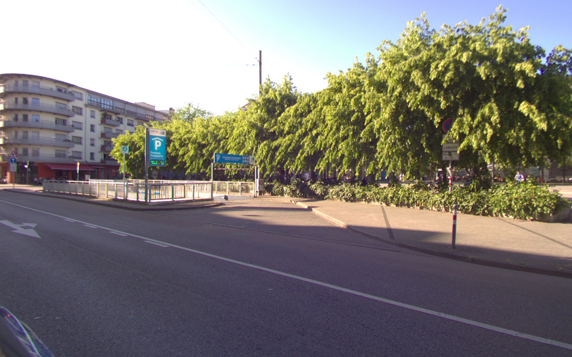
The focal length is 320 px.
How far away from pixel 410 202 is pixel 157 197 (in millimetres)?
12480

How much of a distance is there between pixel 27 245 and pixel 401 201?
13327 mm

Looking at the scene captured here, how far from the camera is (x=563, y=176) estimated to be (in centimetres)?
6263

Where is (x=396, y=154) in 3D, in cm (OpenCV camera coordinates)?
(497, -104, 1450)

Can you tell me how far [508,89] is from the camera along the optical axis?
11.3 metres

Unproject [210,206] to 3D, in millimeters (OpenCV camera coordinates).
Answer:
(-3850, 1365, 16198)

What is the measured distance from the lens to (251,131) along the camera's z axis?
75.6ft

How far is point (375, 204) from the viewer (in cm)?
1620

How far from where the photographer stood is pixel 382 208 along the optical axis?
14.2 m

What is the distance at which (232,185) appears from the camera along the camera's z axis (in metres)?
28.9

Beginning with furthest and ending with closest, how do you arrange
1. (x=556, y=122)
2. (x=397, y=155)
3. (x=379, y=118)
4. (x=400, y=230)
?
(x=397, y=155) > (x=379, y=118) > (x=556, y=122) > (x=400, y=230)

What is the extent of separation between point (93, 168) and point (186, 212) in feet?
201

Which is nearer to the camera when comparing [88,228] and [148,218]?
[88,228]

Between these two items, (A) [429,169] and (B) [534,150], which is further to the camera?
(A) [429,169]

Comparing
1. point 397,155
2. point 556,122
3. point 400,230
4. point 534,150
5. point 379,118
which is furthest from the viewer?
point 397,155

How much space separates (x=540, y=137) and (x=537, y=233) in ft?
12.9

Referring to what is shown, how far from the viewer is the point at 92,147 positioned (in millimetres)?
64582

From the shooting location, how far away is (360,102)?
15.2 meters

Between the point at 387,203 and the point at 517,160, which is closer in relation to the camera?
the point at 517,160

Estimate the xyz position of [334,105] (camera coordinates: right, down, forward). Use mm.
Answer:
(2682, -3950, 17690)

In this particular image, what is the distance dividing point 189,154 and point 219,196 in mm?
8893

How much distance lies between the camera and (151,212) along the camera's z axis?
1448 cm

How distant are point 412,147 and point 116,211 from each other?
1380 cm
